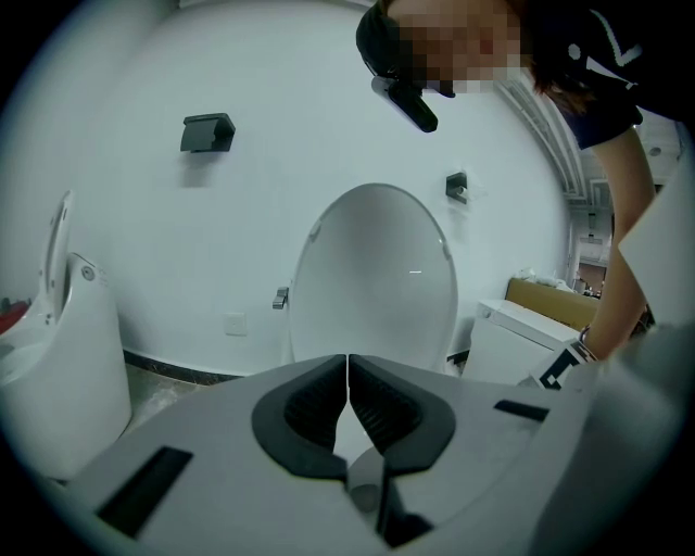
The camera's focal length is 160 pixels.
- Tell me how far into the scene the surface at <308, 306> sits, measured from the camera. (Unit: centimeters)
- around 29 centimeters
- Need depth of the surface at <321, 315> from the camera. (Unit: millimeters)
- around 293 millimeters
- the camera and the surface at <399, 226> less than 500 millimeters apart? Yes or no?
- yes
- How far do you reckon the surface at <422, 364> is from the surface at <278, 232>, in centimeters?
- around 61 centimeters
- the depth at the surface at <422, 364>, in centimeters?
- around 34 centimeters
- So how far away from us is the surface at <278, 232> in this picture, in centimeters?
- around 57 centimeters
